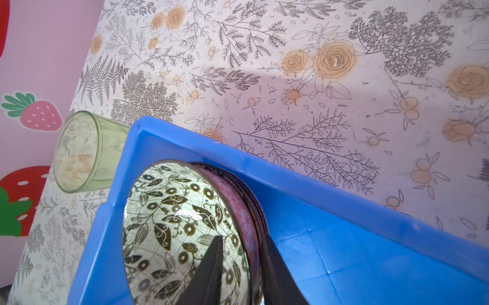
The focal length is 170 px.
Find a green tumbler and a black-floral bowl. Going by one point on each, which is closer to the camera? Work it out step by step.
Green tumbler: pixel (82, 153), depth ≈ 18.0 cm
Black-floral bowl: pixel (172, 224), depth ≈ 14.8 cm
Compare the depths: 14.8 < 18.0
Answer: black-floral bowl
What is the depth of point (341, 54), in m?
0.182
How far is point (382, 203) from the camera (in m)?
0.153
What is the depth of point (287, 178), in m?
0.092
